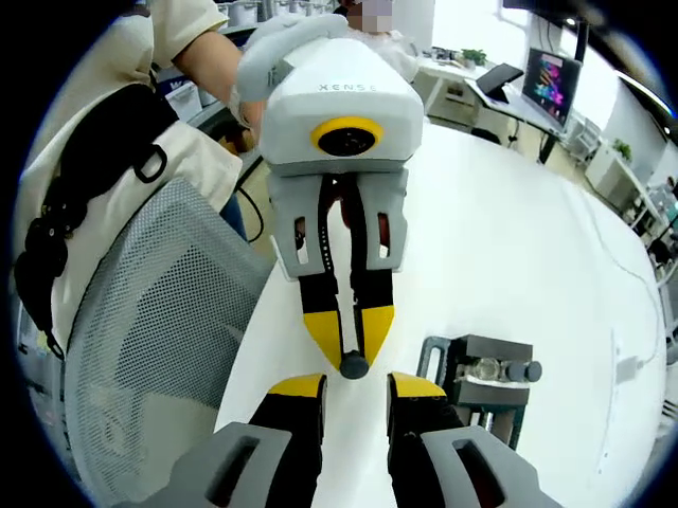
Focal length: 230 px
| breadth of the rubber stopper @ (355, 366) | 1.7 centimeters |
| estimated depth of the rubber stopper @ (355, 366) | 12.8 centimeters |
